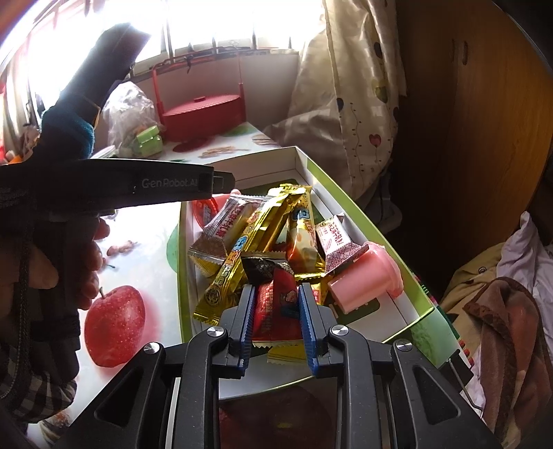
From the viewpoint of this photo, pixel <292, 87> is 643 millimeters away.
From where the picture was taken, pixel <268, 84> is about 609 millimeters away.
Looking through the camera, pixel <254, 221> is about 163 millimeters away.
The photo places pixel <248, 412> at a depth of 97 millimeters.
